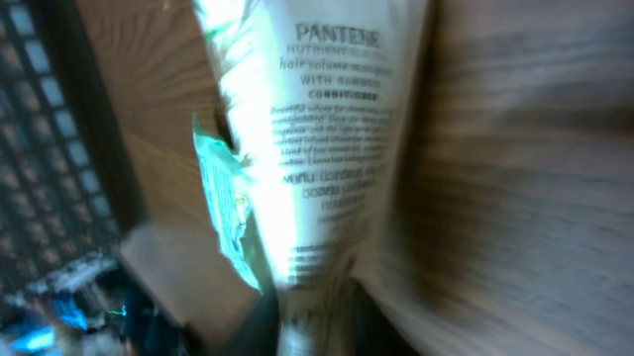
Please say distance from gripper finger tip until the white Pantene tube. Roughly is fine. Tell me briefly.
3 inches away.
